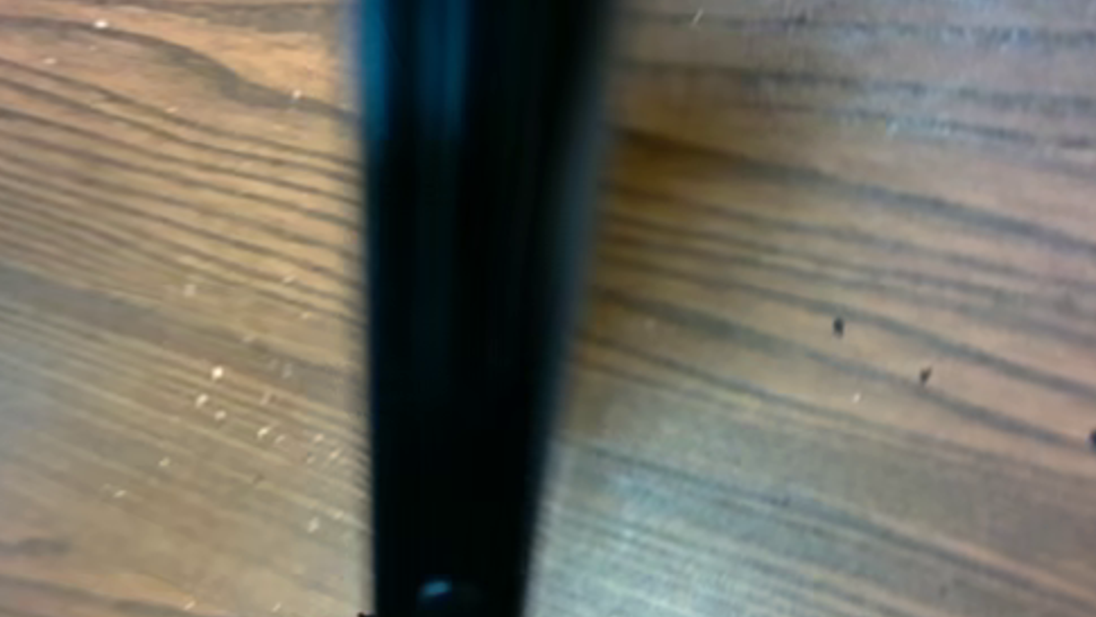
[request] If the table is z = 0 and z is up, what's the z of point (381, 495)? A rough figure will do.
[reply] 0cm
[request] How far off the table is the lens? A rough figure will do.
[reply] 15cm
